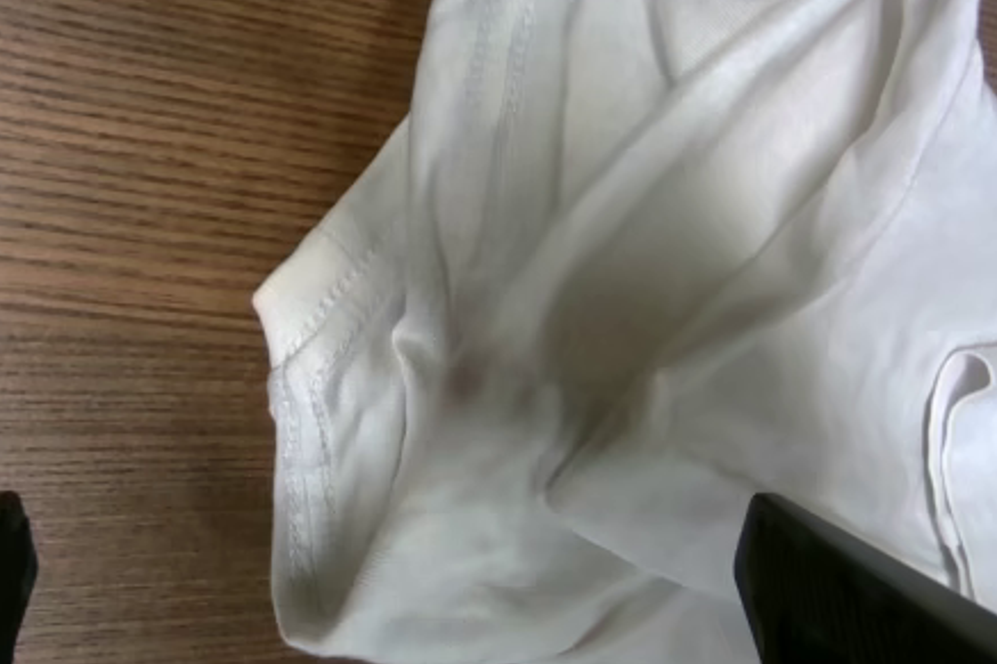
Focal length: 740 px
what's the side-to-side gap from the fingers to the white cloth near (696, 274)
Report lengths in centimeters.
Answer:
right: 6.0 cm
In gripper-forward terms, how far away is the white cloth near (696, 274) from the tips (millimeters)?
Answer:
57 mm
